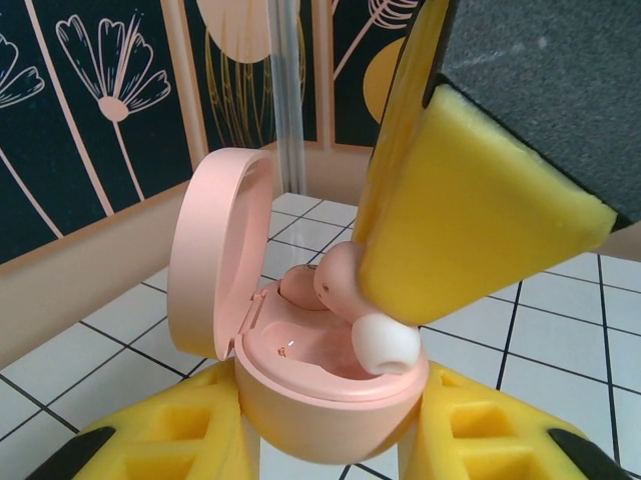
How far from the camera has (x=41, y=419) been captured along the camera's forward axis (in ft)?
1.283

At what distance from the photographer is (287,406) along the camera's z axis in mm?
69

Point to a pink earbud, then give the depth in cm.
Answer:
(346,285), 7.5 cm

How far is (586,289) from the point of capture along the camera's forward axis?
1.789ft

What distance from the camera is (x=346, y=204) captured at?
0.892 m

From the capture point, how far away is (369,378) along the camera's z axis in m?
0.076

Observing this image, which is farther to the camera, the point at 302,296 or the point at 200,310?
the point at 302,296

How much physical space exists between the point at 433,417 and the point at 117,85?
0.583 metres

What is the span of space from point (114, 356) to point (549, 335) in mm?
517

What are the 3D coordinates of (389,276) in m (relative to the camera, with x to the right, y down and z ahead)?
(0.013, 0.006, 0.071)

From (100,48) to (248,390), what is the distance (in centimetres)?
55.8

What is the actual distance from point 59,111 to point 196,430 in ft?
1.695

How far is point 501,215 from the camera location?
0.198 feet

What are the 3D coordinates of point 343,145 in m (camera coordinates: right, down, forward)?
(0.051, -0.204, 0.835)

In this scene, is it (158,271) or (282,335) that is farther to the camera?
(158,271)

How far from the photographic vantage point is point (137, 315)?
529 mm

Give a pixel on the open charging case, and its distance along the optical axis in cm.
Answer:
(301,371), 7.2 cm

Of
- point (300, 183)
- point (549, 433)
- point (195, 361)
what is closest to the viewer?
point (549, 433)

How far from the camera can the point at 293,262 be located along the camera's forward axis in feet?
2.081
